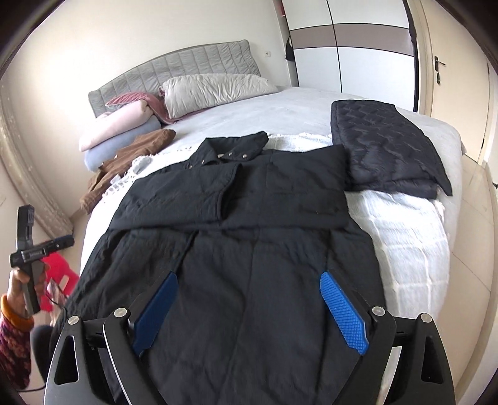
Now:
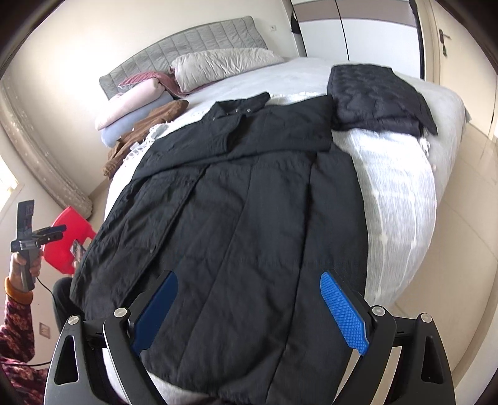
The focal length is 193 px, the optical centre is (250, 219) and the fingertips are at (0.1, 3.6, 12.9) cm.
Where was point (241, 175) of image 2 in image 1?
[241, 258]
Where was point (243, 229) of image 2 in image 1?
[248, 339]
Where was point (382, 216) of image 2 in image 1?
[401, 313]
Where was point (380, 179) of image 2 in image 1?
[400, 267]
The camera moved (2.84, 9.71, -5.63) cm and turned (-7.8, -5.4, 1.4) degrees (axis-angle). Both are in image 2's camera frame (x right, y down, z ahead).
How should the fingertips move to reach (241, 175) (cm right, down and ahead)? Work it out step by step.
Match in image 1: (241, 258)
Lens distortion: small
Corrected for the turn = (241, 258) rotated by (7.8, 5.4, -1.4) degrees = (260, 231)
Disparity in y = 231 - 175 = 56 px
Pixels from centre = 231 - 219 = 12 px
Depth = (focal length · move down - pixels from centre · move ahead) / disparity = (193 · 9.71 - 12 · (-5.63)) / 56 = (1874.03 - (-67.56)) / 56 = 1941.59 / 56 = 34.7 cm
Right of the camera ≈ -1.5 cm
Down from the camera ≈ -8.1 cm
From the fingertips = (right, down, depth) - fingertips = (-1.5, -8.1, 34.7) - (0.1, 3.6, 12.9) = (-1.6, -11.7, 21.8) cm
Between the fingers? no
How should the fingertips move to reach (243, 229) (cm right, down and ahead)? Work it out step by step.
Match in image 1: (248, 339)
Lens distortion: too large to triangulate
Depth ≈ 25.9 cm
Right of the camera = (x - centre x) · depth / focal length = (243 - 250) · 25.9 / 193 = -0.9 cm
Down from the camera = (y - centre y) · depth / focal length = (229 - 219) · 25.9 / 193 = 1.3 cm
From the fingertips = (right, down, depth) - fingertips = (-0.9, 1.3, 25.9) - (0.1, 3.6, 12.9) = (-1.0, -2.3, 13.0) cm
Between the fingers? no
